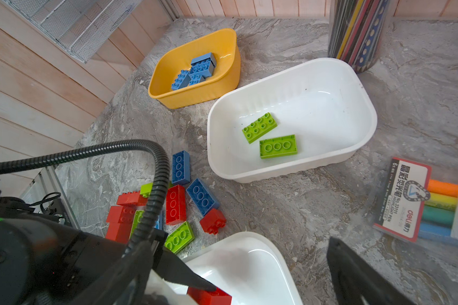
Hit the white tub at [315, 98] from its left side, as seen in the image: would it move toward the picture's middle?
1. yes
2. no
Answer: 2
If you stood beside the camera facing the same way as the lens, which side is the white tub at [315, 98] on, left or right?
1. right
2. left
Answer: 1
